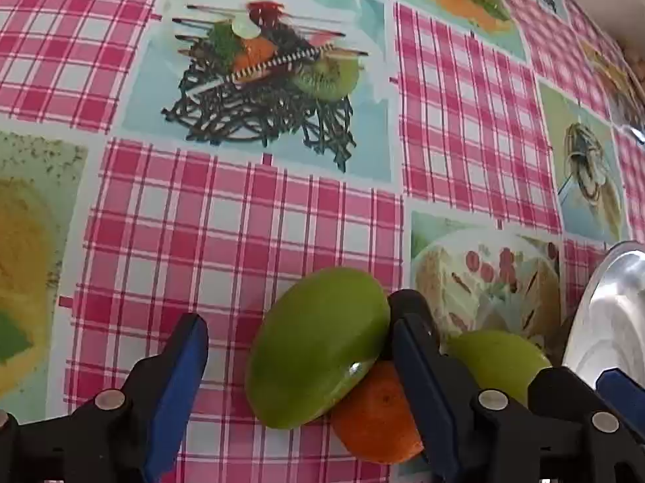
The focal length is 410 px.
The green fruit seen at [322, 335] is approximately 3 cm in width.
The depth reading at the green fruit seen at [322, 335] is 11 cm.
